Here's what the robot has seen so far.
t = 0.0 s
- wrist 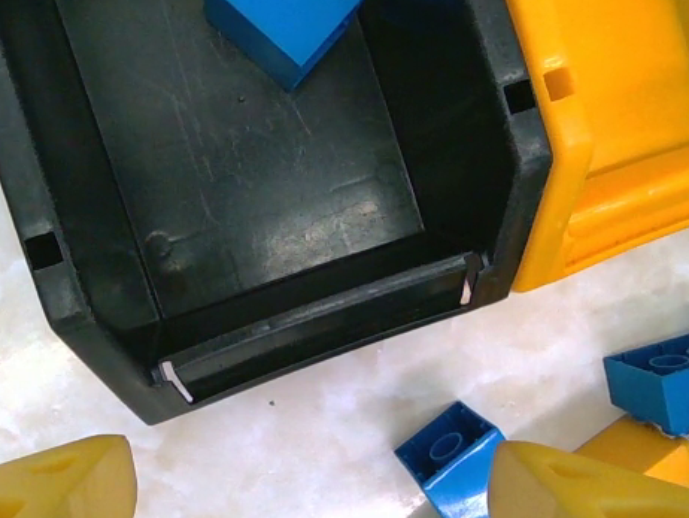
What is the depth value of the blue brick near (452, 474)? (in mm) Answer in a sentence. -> It's about 186 mm away.
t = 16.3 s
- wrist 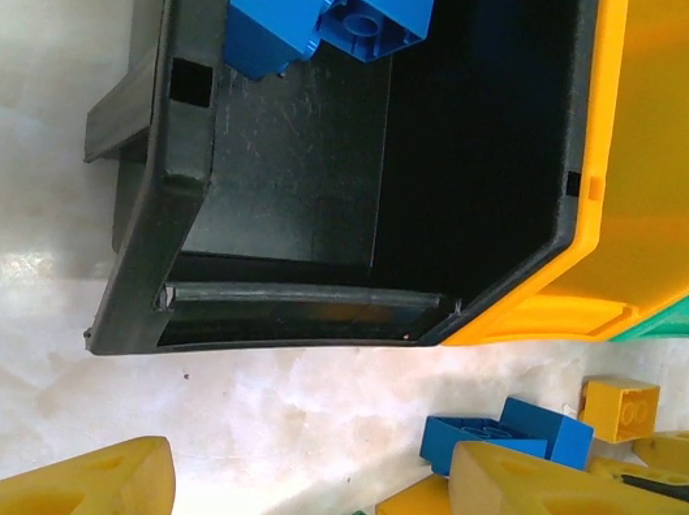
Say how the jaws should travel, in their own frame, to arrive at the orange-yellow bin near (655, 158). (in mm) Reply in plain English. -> About 157 mm to the right, 20 mm up and 164 mm forward.
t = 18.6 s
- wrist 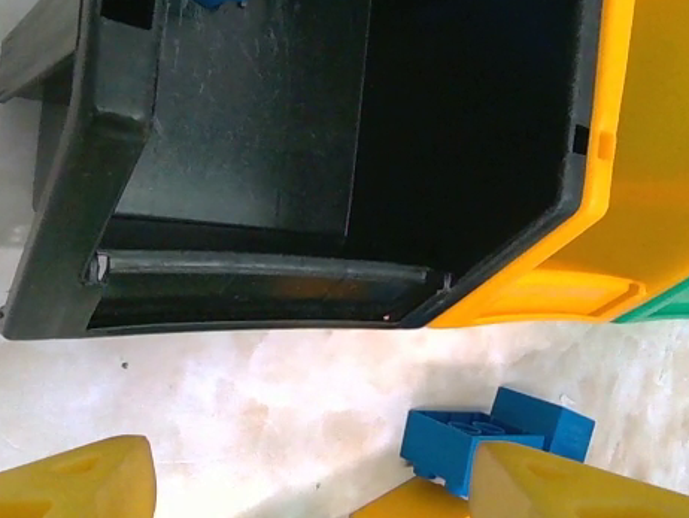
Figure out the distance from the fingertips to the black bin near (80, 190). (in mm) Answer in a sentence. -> The gap is 56 mm.
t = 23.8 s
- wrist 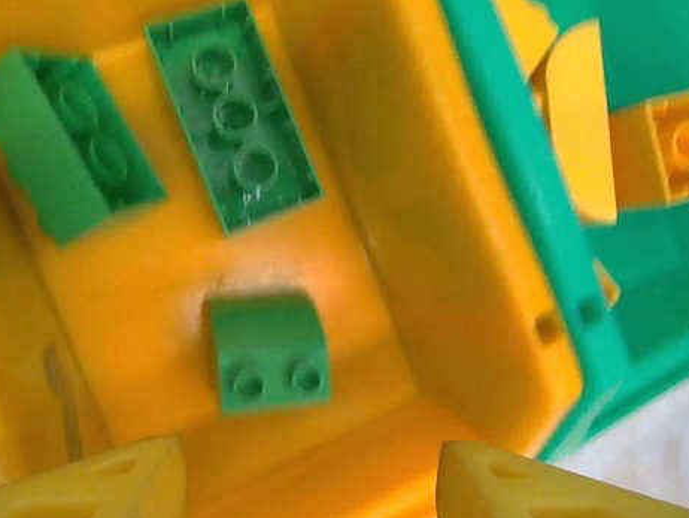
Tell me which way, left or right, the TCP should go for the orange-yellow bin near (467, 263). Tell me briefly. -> Right, as far as I can tell.
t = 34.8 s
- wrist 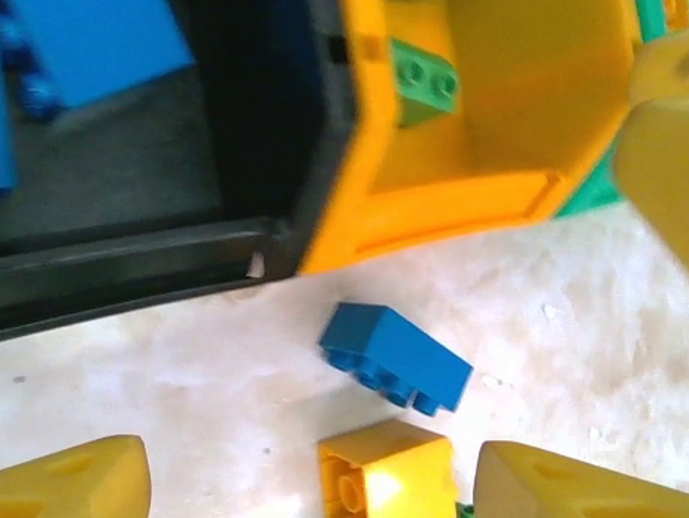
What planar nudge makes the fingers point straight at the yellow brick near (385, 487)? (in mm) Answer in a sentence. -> That's 25 mm to the right and 88 mm down.
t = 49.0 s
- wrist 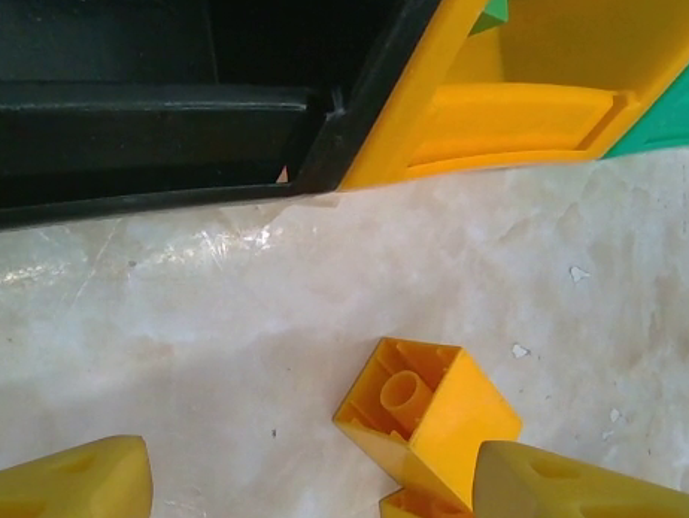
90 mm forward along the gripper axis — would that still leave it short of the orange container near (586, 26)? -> Yes.
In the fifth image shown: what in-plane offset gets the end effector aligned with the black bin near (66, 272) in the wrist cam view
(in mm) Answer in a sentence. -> Move 61 mm to the left and 4 mm up.
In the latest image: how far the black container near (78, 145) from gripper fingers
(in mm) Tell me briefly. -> About 64 mm from the black container near (78, 145).
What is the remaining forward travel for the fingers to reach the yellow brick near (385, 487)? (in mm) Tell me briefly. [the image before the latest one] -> Looks like 77 mm.
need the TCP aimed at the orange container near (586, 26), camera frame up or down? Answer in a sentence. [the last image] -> I'd say up.
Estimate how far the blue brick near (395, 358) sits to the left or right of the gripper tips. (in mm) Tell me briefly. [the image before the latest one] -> Best guess: 29 mm to the right.
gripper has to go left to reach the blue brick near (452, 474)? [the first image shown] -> No.
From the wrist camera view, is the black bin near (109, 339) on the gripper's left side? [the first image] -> Yes.
